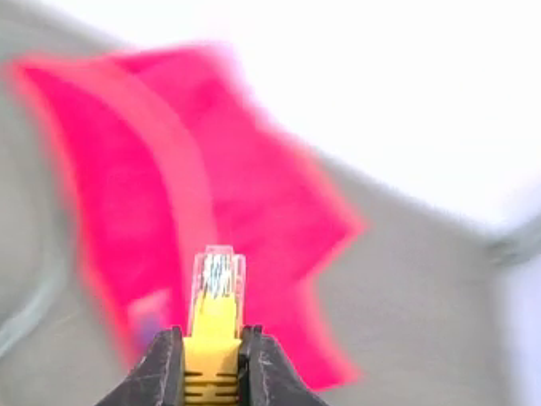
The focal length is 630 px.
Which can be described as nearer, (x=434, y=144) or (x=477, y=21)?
(x=477, y=21)

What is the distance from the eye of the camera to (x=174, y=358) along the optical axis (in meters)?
0.12

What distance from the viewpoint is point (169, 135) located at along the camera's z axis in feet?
1.52

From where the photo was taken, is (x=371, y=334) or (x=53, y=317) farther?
(x=371, y=334)

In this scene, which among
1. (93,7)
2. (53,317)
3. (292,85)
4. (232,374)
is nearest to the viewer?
(232,374)

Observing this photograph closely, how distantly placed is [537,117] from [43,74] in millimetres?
453

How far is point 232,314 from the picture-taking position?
0.14 metres

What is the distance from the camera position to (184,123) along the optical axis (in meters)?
0.49

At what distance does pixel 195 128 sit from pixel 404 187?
0.811 ft

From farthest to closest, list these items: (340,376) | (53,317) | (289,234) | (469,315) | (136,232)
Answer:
(469,315)
(289,234)
(340,376)
(136,232)
(53,317)

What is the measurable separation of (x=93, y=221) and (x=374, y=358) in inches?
9.57

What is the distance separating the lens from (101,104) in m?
0.45

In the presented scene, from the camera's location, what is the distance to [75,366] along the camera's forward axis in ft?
1.16

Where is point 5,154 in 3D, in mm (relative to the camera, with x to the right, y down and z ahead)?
(-174, -32, 405)

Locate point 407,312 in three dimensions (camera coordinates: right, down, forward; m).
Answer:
(0.118, 0.095, 0.541)

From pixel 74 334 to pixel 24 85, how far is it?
0.622 ft

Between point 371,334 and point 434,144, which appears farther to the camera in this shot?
point 434,144

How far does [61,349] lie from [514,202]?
21.20 inches

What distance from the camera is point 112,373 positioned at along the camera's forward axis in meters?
0.36

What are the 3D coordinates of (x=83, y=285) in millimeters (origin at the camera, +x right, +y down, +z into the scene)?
(-118, 52, 385)

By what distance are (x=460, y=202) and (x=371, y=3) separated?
24.3cm

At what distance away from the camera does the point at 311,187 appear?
53.6cm

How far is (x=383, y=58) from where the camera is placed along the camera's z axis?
0.60 meters
